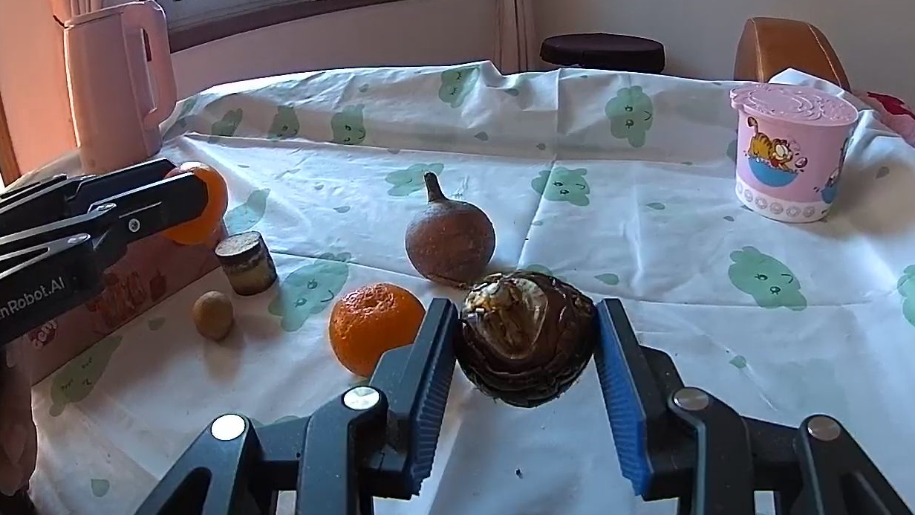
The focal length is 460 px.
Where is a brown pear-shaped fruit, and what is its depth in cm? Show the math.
Location: (449, 239)
Edges: (412, 220), (495, 247)
Apparent size = √((495 − 412)² + (247 − 220)²) = 87 px
True size ≈ 4.7 cm
Distance from the camera = focal length × true size ÷ apparent size = 460 × 4.7 ÷ 87 = 24.9 cm
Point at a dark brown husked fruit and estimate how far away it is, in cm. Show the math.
Location: (526, 338)
Edges: (463, 306), (584, 367)
Apparent size = √((584 − 463)² + (367 − 306)²) = 136 px
True size ≈ 3.4 cm
Distance from the camera = focal length × true size ÷ apparent size = 460 × 3.4 ÷ 136 = 11.5 cm
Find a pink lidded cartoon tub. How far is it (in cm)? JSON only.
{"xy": [791, 153], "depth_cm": 27.4}
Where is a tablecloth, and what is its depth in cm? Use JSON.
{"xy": [665, 276], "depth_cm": 25.1}
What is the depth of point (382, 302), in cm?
18.8
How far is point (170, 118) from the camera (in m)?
0.51
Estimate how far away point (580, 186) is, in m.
0.35
